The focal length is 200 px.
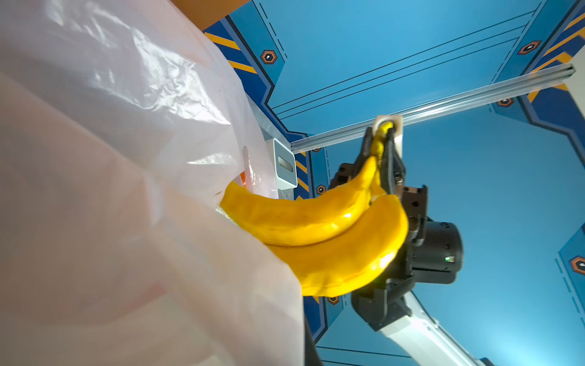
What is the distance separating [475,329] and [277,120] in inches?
35.05

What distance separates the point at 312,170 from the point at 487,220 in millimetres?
617

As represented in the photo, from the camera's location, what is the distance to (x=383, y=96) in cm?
73.3

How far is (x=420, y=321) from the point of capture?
275 mm

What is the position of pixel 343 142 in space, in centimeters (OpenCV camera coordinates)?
(26.2, -15.6, 91.7)

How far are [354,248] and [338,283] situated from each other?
2.3 centimetres

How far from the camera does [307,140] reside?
3.142 feet

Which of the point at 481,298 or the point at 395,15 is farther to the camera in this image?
the point at 481,298

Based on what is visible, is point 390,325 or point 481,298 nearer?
point 390,325

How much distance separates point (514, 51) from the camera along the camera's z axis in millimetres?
590

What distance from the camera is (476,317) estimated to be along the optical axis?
0.598 metres

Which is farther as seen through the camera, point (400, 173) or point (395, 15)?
point (395, 15)

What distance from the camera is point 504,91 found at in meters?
0.692

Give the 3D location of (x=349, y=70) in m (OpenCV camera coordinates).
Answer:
(0.195, -0.310, 0.623)

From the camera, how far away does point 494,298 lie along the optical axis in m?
0.594

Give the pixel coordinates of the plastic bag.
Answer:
(126,127)

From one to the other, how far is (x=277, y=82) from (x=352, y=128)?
404mm

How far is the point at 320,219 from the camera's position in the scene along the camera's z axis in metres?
0.139
